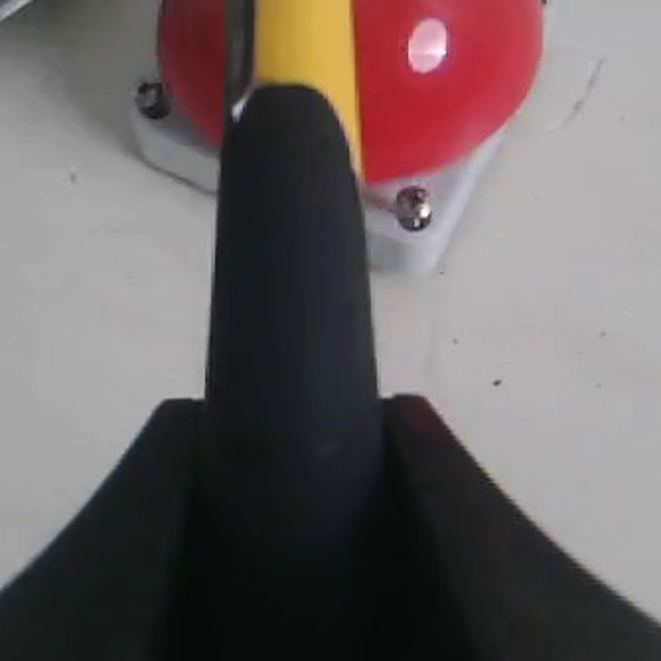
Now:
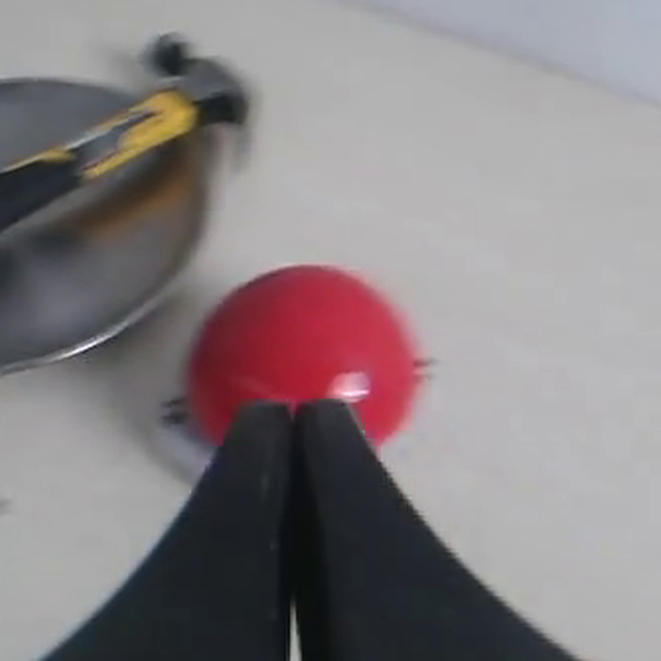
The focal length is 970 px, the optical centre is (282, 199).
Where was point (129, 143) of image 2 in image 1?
out of view
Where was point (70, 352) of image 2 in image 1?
out of view
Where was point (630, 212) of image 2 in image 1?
out of view
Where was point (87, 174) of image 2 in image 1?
out of view
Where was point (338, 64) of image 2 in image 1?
out of view
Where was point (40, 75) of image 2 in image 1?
out of view
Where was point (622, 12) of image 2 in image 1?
out of view
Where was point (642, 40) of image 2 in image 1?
out of view
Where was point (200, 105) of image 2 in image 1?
out of view
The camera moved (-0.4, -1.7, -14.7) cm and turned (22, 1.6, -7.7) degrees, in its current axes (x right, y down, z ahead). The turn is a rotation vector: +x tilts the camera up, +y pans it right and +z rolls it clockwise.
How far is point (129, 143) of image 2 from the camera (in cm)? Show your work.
Match in image 1: out of view, so can't triangulate
Depth ≈ 50.0 cm
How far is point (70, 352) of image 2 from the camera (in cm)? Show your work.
Match in image 1: out of view, so can't triangulate
Depth ≈ 41.9 cm
